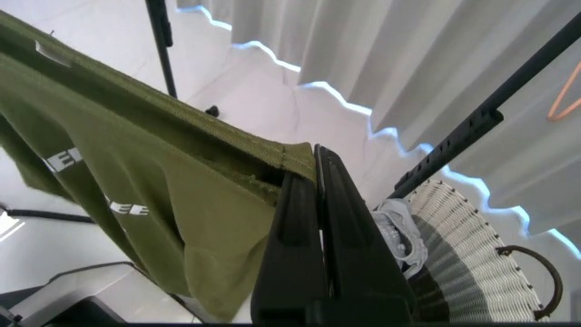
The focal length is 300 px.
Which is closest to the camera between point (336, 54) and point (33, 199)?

point (33, 199)

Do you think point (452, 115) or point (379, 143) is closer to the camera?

point (452, 115)

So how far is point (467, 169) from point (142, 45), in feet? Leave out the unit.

5.2

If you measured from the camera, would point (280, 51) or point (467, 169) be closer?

point (467, 169)

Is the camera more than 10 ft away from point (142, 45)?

no

